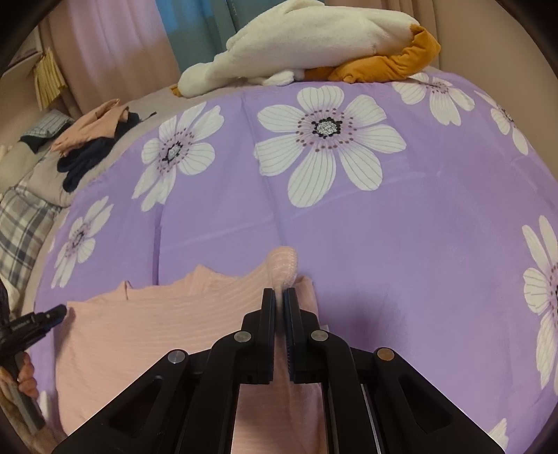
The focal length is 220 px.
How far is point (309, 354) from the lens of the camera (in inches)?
2.83

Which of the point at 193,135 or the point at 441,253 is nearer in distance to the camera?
the point at 441,253

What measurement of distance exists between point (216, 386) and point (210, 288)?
0.159m

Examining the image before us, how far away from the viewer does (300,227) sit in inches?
9.01

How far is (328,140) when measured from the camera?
0.279 metres

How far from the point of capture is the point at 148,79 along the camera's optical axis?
813 mm

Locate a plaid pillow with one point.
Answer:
[21, 224]

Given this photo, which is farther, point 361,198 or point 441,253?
point 361,198

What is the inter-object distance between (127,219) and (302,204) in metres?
0.323

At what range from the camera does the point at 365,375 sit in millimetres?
64

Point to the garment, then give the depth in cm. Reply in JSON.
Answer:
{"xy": [157, 314], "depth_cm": 19.5}

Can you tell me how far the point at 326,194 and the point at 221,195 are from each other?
13.9 centimetres

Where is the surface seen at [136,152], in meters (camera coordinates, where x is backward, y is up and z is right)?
(-0.409, 0.213, -0.343)

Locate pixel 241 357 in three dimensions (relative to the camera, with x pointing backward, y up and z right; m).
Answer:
(-0.070, -0.043, -0.013)

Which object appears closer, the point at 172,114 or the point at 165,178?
the point at 165,178

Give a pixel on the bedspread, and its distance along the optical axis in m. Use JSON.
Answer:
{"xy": [384, 244], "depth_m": 0.193}

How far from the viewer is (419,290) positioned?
161 millimetres

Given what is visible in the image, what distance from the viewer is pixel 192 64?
80.0cm

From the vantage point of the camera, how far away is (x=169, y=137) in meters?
0.383

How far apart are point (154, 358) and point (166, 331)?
1.29 inches
